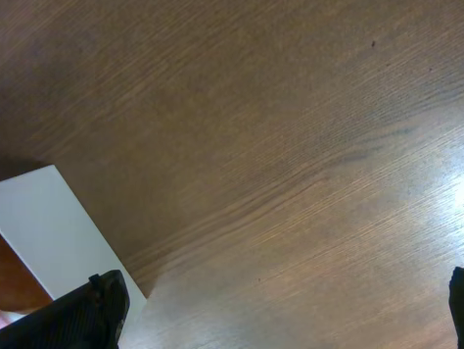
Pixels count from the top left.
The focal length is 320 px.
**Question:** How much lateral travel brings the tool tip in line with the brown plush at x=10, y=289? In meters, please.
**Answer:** About 0.262 meters to the left.

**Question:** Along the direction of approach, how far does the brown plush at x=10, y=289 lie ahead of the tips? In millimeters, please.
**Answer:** It's 156 millimeters.

